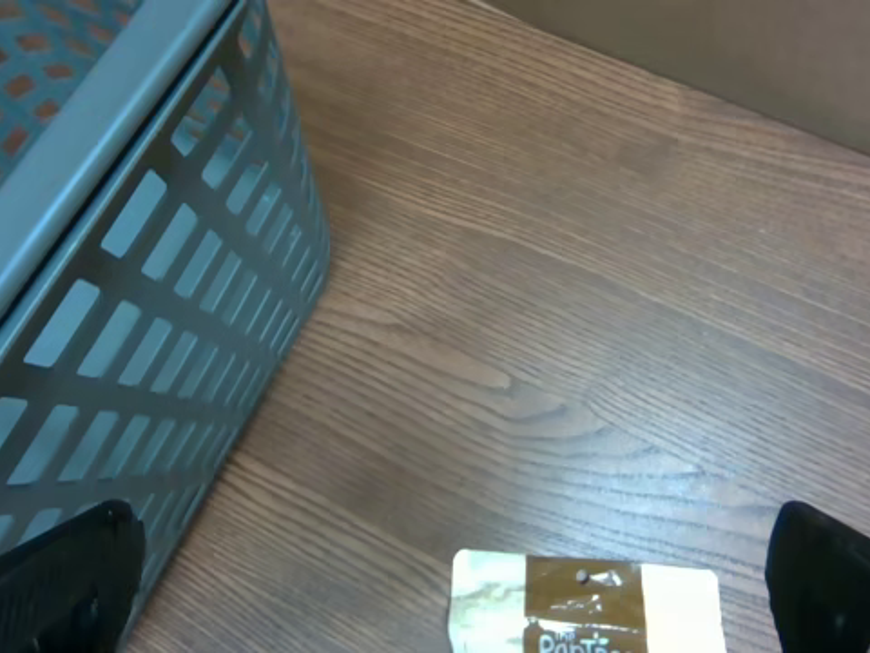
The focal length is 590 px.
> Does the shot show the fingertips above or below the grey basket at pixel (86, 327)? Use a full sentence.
The fingertips appear below the grey basket at pixel (86, 327) in the shot.
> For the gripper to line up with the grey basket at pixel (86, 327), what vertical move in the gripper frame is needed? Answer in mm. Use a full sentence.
In the eye-in-hand camera, the up/down gap between the gripper's aim and the grey basket at pixel (86, 327) is 1 millimeter up.
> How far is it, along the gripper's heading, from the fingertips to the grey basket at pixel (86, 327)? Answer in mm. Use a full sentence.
The remaining forward travel before the fingers are even with the grey basket at pixel (86, 327) is 74 millimeters.
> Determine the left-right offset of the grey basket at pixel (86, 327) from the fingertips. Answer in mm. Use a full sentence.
Centering the tool tip on the grey basket at pixel (86, 327) calls for a sideways translation of 100 millimeters to the left.
